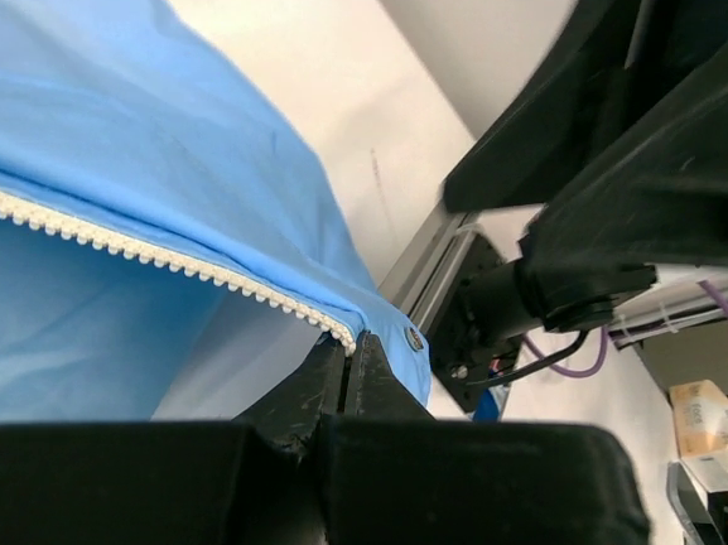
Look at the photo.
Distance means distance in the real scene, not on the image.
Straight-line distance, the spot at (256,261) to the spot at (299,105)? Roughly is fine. approx. 12 inches
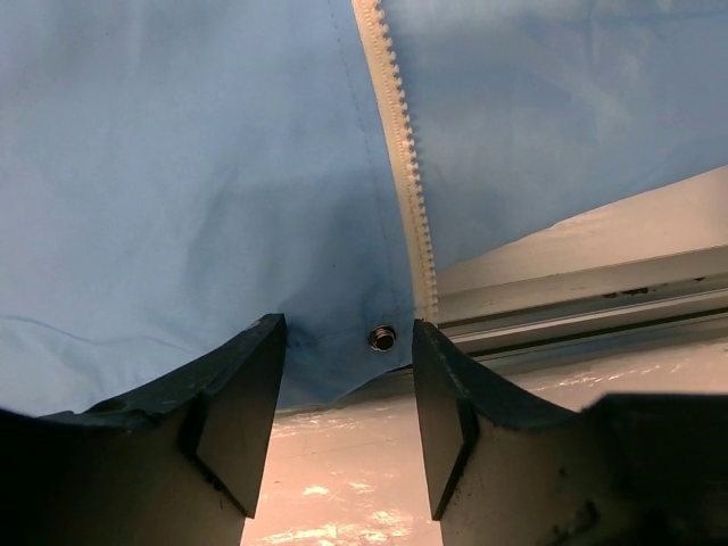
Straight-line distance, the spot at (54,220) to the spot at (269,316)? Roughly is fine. approx. 3 inches
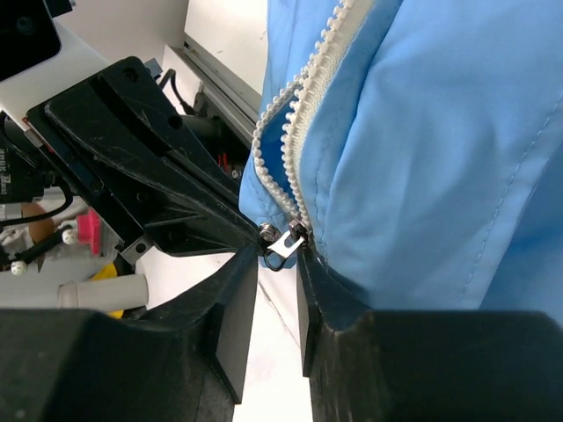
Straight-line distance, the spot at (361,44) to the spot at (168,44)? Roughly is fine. approx. 26 inches
